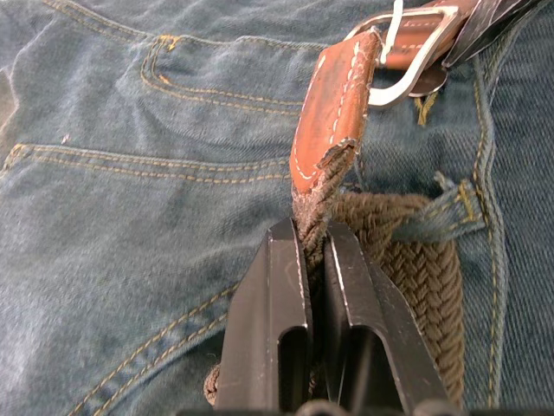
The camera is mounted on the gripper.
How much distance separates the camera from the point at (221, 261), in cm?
11.9 cm

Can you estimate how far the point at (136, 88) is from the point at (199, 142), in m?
0.062 m

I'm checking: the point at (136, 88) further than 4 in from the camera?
yep

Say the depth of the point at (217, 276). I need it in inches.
4.6 in

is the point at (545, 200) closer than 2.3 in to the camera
nope

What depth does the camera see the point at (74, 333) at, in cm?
12.6 cm

